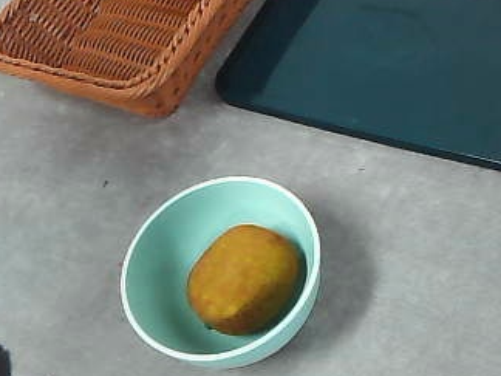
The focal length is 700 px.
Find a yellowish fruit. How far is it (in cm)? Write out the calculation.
Pixel: (243, 277)
Edges: (203, 323), (287, 238)
Span in pixels = √((287 − 203)² + (323 − 238)²) = 120 px
Physical span ≈ 7.0 cm
Depth = focal length × physical span / span in pixels = 700 × 7.0 / 120 = 40.8 cm
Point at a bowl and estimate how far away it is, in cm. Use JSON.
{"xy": [155, 310], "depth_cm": 41.7}
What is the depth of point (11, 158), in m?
0.58
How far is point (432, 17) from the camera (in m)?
0.53
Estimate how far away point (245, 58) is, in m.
0.56
